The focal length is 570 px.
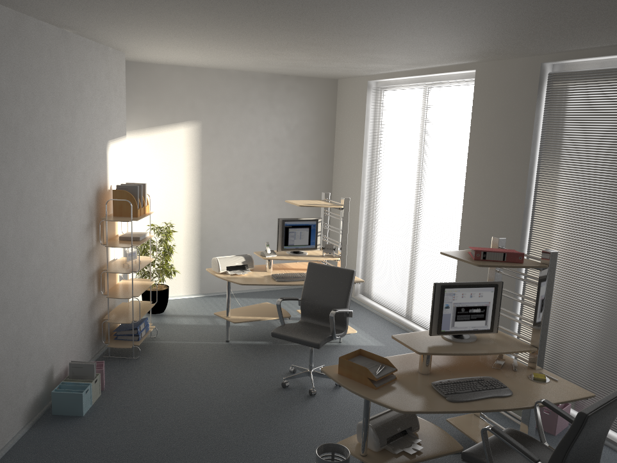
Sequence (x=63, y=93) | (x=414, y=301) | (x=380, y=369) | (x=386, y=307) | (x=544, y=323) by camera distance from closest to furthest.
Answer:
(x=380, y=369), (x=544, y=323), (x=63, y=93), (x=414, y=301), (x=386, y=307)

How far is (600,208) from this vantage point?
4.47 metres

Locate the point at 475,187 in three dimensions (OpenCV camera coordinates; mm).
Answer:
(1646, -432, 5611)

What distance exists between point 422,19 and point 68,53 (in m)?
2.91

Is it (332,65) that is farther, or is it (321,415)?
(332,65)

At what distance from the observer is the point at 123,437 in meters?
4.18

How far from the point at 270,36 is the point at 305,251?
2749 millimetres

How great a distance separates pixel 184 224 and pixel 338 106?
2709 mm

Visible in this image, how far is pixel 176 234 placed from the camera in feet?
24.3

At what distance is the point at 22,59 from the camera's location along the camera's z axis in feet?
13.0

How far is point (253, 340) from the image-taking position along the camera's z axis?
6.18 meters

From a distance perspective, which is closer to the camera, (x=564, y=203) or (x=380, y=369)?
(x=380, y=369)

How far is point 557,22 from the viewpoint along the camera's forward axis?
3446 millimetres

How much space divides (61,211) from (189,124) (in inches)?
113

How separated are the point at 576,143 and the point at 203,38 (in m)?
3.18

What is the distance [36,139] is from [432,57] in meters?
3.46

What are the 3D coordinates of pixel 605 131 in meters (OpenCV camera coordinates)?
(2.29, -0.77, 4.40)

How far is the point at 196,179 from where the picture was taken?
739 centimetres

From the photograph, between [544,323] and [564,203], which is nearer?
[544,323]

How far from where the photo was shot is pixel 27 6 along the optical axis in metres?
3.68

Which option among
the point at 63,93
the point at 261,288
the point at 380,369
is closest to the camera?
the point at 380,369

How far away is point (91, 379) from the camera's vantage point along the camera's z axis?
468 centimetres

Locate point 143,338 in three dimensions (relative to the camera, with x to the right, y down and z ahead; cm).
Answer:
(-168, 108, 574)
